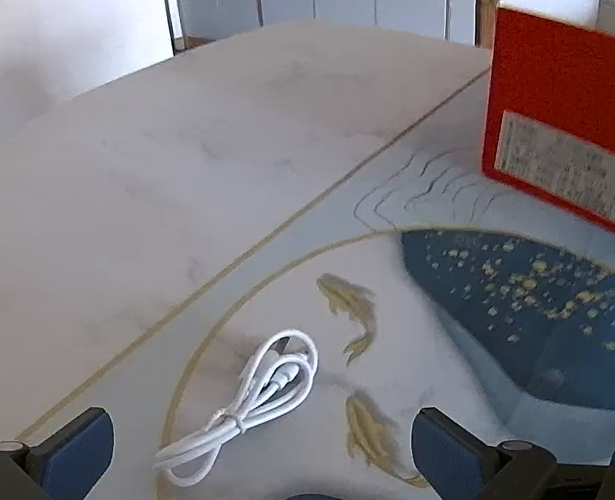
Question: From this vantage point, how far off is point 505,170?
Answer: I'd say 309 mm.

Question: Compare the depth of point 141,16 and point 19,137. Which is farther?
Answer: I think point 141,16.

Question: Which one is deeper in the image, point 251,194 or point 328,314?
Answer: Point 251,194 is the more distant one.

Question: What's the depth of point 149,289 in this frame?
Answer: Roughly 249 mm from the viewpoint.

